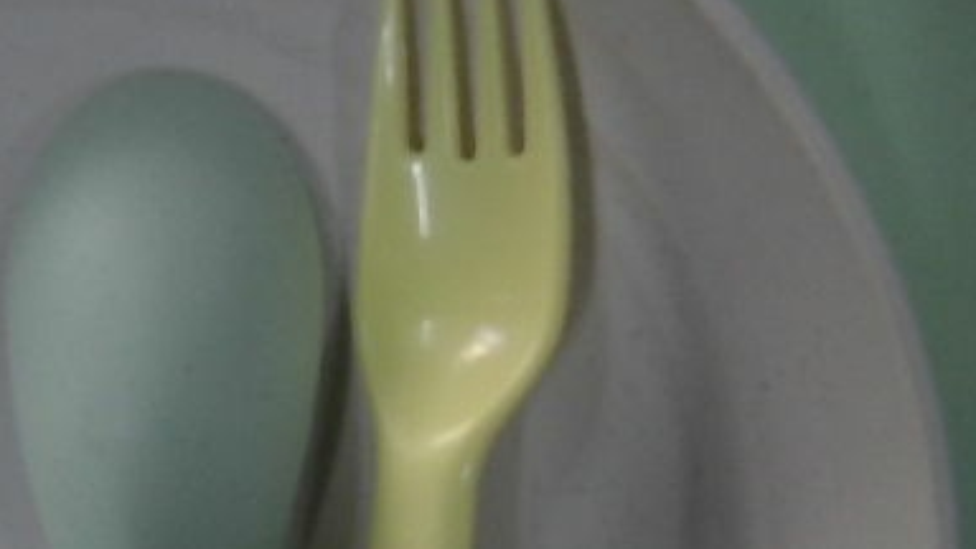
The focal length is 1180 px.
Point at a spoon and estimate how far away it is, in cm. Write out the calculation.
Pixel: (166, 293)
Endpoints: (38, 511), (296, 494)
Size in the image = √((296 - 38)² + (511 - 494)²) = 259 px
Actual size ≈ 3.2 cm
Distance from the camera = focal length · actual size / size in the image = 1180 · 3.2 / 259 = 14.6 cm
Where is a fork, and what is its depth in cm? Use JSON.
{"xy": [466, 212], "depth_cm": 13.7}
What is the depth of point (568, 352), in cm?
14.2
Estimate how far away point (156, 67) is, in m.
0.142
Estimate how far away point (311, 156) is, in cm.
14.0
